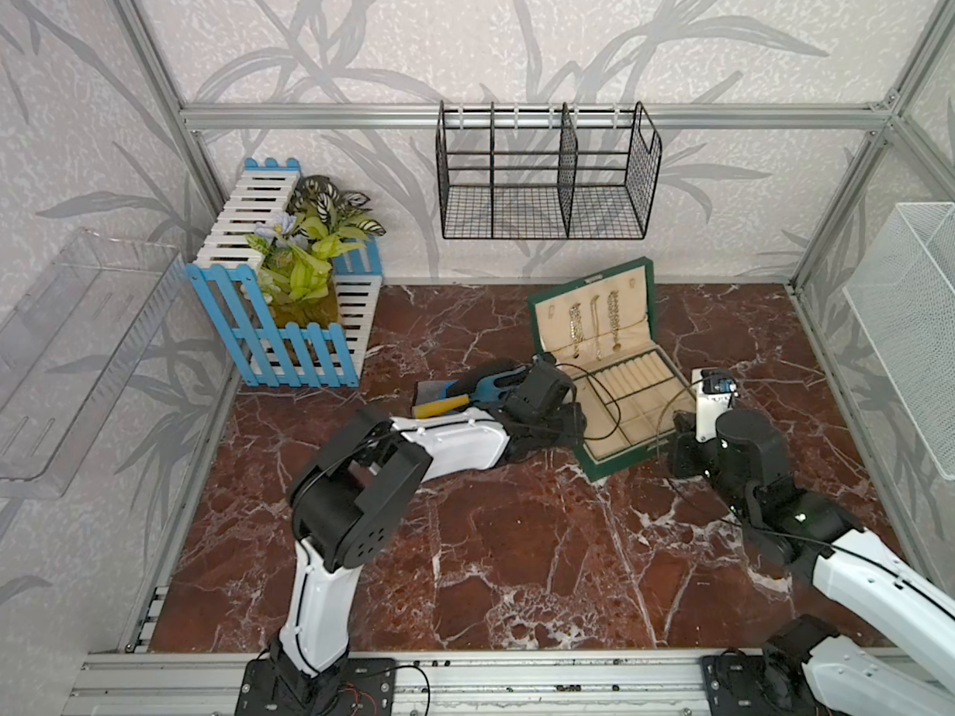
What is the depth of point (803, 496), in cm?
60.5
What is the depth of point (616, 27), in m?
0.88
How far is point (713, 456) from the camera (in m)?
0.69
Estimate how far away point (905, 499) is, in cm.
96.3
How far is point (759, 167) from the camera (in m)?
1.07
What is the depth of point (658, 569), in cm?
85.3
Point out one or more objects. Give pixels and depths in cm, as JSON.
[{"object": "blue white picket fence planter", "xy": [226, 278], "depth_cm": 86.7}, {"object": "black wire basket", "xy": [506, 172], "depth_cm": 107.5}, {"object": "artificial plant in amber vase", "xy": [299, 250], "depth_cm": 89.9}, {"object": "aluminium front rail", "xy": [150, 691], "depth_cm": 76.3}]
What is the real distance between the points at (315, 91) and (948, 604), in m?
1.04
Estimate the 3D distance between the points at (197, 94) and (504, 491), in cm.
83.1
